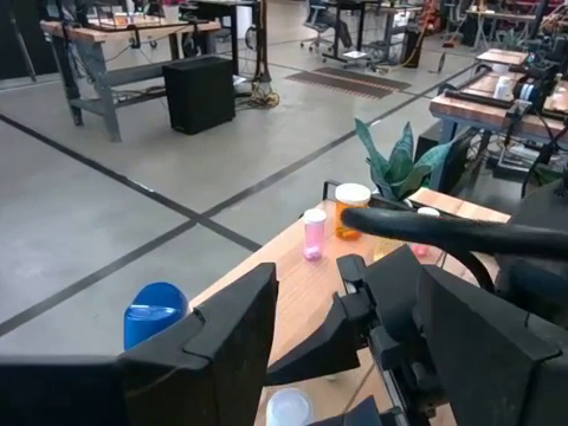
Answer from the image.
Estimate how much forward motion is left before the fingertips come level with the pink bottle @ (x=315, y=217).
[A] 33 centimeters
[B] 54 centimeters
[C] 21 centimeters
[A]
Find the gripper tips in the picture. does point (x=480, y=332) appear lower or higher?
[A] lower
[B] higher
[A]
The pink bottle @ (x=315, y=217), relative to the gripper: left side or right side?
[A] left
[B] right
[A]
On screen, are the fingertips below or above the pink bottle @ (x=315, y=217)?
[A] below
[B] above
[A]
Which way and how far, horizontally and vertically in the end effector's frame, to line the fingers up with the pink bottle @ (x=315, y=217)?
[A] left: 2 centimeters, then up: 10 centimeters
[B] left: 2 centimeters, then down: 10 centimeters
[B]
